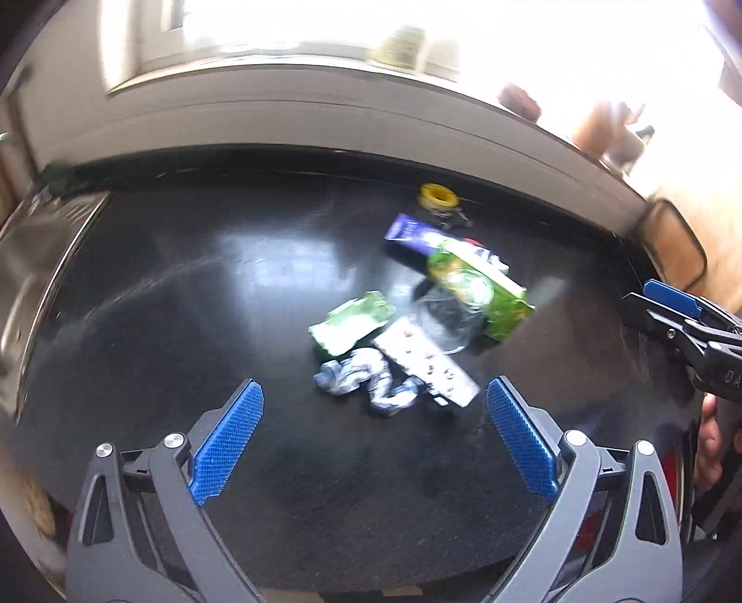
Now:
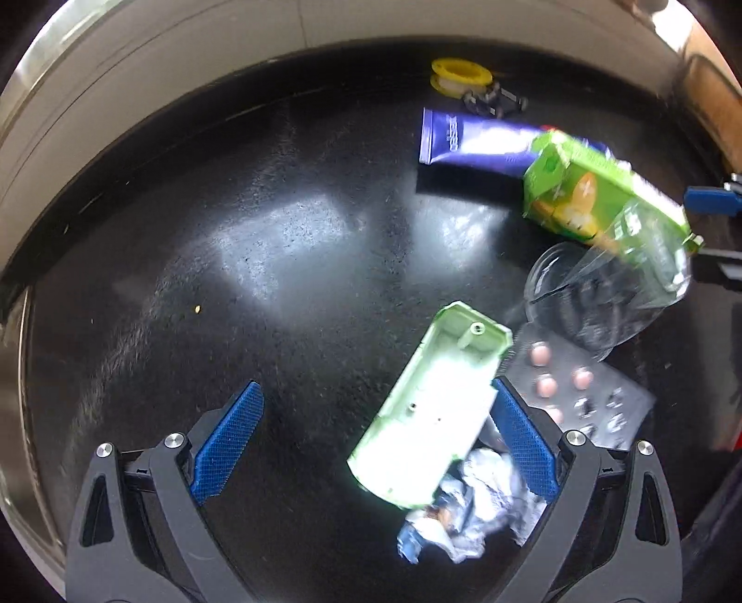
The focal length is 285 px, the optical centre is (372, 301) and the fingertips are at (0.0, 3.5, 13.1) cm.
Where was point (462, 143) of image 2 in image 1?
[410, 235]
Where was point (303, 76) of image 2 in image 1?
[351, 166]
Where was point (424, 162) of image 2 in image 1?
[386, 238]
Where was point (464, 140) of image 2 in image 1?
[416, 235]
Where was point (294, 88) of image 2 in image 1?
[344, 172]
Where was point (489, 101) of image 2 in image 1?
[444, 217]
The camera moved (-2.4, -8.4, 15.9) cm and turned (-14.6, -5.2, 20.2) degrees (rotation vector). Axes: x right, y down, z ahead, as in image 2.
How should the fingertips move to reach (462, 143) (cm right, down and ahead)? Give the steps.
In image 1: (410, 235)
Lens distortion: too large to triangulate
Depth by eye ≈ 14.7 cm
Right of the camera ≈ 5.4 cm
Down from the camera ≈ -9.5 cm
Offset = (right, down, depth) - fingertips = (5.4, -9.5, 14.7) - (0.0, 3.5, 13.1) = (5.4, -13.0, 1.6) cm
Is that point where the fingertips would close? no
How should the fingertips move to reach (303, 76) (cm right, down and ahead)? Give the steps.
In image 1: (351, 166)
Lens distortion: too large to triangulate
Depth by eye ≈ 18.9 cm
Right of the camera ≈ -6.1 cm
Down from the camera ≈ -20.0 cm
Offset = (right, down, depth) - fingertips = (-6.1, -20.0, 18.9) - (0.0, 3.5, 13.1) = (-6.1, -23.5, 5.8) cm
Is that point where the fingertips would close? no
